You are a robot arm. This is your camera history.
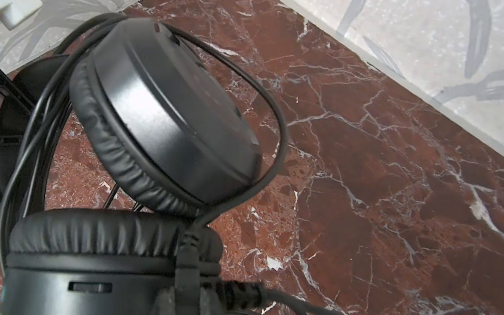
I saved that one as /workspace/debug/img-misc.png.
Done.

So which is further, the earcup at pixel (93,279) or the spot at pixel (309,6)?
The spot at pixel (309,6)

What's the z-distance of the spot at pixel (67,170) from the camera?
41.1 cm

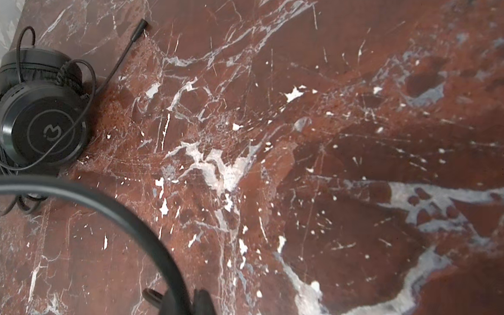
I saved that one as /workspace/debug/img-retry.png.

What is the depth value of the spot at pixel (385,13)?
21.3 cm

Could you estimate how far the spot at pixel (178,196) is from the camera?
25.3 cm

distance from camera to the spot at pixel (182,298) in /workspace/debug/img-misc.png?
8.6 cm

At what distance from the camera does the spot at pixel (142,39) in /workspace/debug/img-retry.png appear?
33.2 cm

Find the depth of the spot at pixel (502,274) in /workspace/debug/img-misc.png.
46.0 cm

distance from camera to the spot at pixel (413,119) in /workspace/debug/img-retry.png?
19.2 cm

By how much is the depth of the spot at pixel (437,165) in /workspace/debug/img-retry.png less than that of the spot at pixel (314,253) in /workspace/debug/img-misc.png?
24.6 cm

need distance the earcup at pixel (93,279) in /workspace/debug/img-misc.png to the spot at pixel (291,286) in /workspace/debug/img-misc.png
34.4 cm

